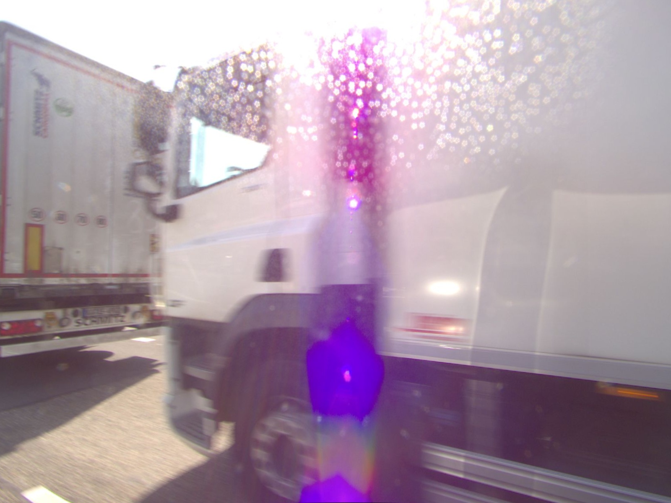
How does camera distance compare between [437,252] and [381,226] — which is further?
[381,226]

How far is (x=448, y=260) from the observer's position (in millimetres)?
1533

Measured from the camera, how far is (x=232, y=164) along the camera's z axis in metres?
2.63

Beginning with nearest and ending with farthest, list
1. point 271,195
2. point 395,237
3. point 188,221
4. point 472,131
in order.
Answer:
point 472,131 < point 395,237 < point 271,195 < point 188,221

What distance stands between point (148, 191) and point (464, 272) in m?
2.33

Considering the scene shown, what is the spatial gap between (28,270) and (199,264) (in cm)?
354

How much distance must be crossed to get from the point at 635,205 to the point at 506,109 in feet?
1.83

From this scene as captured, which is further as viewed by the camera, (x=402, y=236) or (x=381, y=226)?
(x=381, y=226)

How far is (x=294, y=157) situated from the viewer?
2283 millimetres

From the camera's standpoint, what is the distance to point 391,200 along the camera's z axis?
2.04m

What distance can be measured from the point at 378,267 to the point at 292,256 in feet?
1.50

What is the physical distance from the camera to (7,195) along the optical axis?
4734mm

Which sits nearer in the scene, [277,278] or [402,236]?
[402,236]

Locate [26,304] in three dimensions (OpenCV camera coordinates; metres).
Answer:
(-3.91, 0.64, 5.30)

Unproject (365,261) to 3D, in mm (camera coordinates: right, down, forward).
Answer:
(165, 52, 2226)

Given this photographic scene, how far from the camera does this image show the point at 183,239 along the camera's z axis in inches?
109

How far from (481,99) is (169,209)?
2142mm

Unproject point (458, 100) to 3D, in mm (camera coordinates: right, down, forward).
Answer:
(447, -528, 1499)

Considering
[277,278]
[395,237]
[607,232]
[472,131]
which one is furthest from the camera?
[277,278]

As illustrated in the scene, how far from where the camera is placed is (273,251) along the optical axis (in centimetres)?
222

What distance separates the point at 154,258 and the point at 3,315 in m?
3.33

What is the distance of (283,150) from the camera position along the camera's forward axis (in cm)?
232

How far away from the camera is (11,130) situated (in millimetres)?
4700
